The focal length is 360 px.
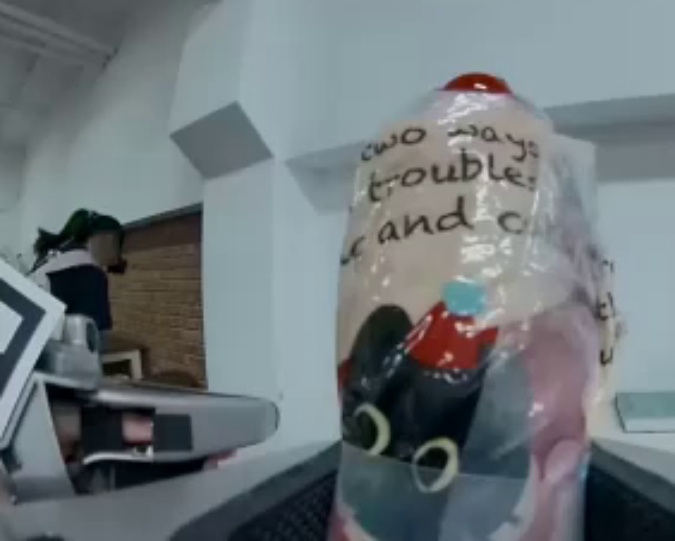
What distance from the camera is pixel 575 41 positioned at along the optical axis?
24.12 inches

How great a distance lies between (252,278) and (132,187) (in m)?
1.25

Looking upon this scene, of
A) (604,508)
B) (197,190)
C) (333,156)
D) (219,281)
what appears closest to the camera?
(604,508)

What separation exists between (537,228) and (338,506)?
0.09 meters

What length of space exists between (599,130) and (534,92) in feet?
0.72

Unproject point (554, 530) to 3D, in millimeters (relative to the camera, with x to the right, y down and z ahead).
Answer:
(46, 63, 63)

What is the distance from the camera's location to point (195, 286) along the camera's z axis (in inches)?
69.57

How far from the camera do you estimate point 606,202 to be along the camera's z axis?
2.284 ft

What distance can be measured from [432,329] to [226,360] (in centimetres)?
130.0

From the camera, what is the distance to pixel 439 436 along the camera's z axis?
2.80 inches

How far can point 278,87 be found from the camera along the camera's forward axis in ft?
3.73

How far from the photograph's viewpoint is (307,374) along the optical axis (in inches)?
46.36

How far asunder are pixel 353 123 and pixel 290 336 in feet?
2.16

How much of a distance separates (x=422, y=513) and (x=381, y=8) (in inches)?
47.85

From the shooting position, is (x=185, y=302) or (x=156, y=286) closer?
(x=185, y=302)

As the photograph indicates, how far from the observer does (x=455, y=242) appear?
81 millimetres

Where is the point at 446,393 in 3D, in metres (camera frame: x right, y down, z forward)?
(0.022, 0.026, 0.072)

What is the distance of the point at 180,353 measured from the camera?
184.7cm

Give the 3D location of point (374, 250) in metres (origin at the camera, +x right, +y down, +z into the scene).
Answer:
(0.009, -0.005, 0.091)

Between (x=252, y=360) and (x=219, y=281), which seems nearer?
(x=252, y=360)

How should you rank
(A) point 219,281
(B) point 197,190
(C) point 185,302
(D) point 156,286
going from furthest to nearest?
(D) point 156,286, (C) point 185,302, (B) point 197,190, (A) point 219,281

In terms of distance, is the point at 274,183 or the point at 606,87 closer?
the point at 606,87

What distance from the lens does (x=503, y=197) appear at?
8.1 centimetres
